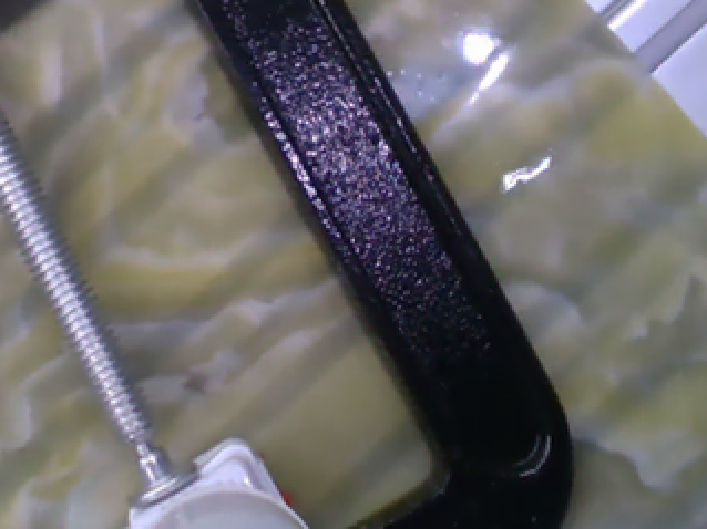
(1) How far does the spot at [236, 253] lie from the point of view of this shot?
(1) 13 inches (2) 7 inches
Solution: (1) 13 inches
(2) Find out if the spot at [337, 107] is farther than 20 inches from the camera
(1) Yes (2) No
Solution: (2) No
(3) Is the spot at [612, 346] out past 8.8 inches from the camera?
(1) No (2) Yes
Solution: (2) Yes
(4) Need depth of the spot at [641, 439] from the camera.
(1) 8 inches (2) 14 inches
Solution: (2) 14 inches
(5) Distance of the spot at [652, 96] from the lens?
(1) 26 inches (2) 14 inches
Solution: (2) 14 inches
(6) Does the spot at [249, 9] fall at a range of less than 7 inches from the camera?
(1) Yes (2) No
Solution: (2) No
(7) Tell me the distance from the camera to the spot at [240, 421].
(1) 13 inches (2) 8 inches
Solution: (1) 13 inches
